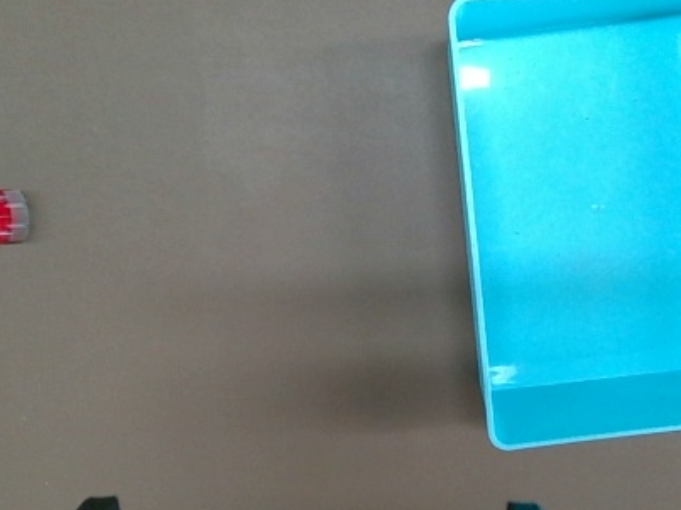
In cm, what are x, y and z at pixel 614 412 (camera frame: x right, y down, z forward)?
(21.4, 12.4, 49.9)

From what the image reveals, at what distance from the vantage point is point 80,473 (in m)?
0.600

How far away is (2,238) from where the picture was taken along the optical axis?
553 millimetres

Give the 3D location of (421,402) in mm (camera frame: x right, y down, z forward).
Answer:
(72, 131, 573)

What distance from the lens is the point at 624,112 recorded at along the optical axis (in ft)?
1.737

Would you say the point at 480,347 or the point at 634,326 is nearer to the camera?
the point at 480,347

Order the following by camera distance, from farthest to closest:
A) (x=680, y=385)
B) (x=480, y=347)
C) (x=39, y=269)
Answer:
(x=39, y=269) → (x=680, y=385) → (x=480, y=347)

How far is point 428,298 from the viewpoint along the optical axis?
0.560 m

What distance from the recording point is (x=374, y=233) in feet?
1.821

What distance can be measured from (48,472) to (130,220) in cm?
25.0

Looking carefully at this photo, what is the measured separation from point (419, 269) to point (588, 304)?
14.8 centimetres

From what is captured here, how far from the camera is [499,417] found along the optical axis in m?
0.520

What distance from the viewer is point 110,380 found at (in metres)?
0.586

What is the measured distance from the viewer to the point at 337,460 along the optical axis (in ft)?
1.918

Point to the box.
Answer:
[480,296]

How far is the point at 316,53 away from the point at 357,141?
0.078 meters

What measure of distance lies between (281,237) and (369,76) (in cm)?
15.1

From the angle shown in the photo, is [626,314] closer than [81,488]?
Yes
